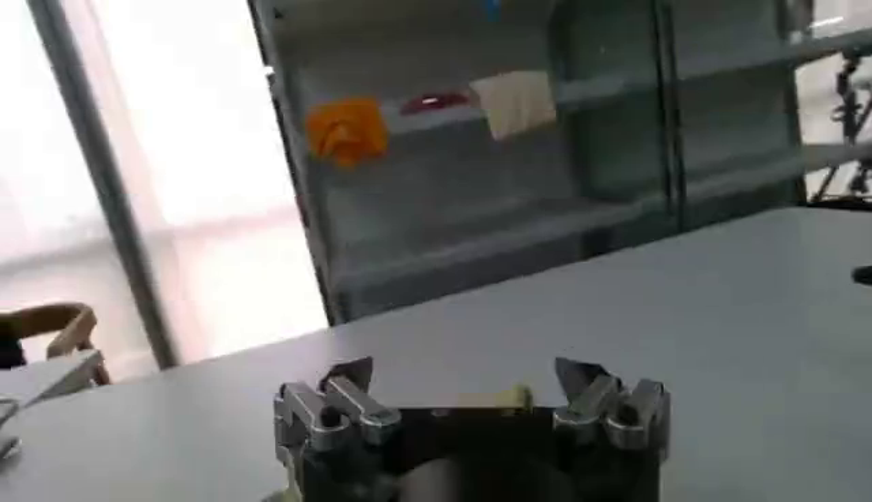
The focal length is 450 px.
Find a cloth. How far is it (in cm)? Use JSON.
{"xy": [515, 98], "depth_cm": 117.2}
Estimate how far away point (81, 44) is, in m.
1.458
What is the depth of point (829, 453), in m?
0.255
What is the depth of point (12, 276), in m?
1.568
